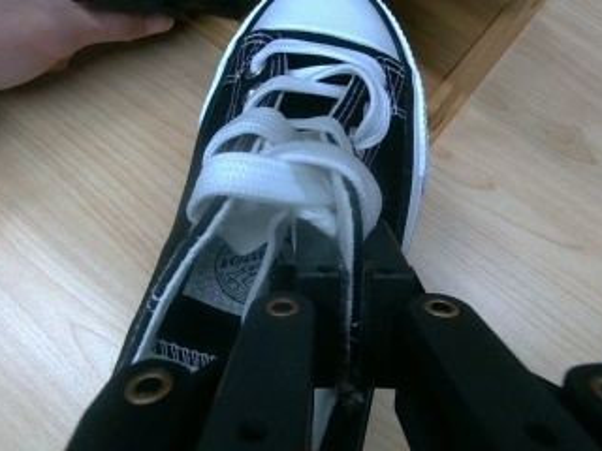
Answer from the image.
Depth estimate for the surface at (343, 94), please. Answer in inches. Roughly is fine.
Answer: Approximately 5 inches
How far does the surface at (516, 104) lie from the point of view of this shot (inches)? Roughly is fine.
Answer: Approximately 11 inches
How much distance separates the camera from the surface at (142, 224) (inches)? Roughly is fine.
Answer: Approximately 9 inches
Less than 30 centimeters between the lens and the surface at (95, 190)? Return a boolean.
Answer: True
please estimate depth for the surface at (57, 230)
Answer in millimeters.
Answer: Approximately 232 millimeters
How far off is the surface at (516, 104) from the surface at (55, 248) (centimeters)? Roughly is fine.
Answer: Approximately 31 centimeters
